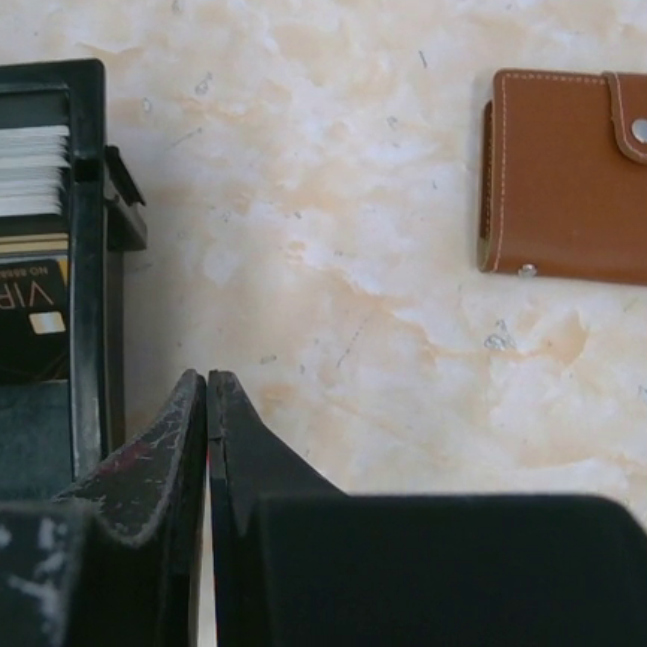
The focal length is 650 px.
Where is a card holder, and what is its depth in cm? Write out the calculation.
Pixel: (634, 175)
Opposite edges: (628, 282), (645, 75)
Apparent span = sqrt((645 - 628)^2 + (282 - 75)^2) = 208 px
Physical span: about 7.9 cm
Depth = focal length * physical span / apparent span = 650 * 7.9 / 208 = 24.7 cm
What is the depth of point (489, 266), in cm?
23.9
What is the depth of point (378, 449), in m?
0.239
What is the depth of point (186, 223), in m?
0.258
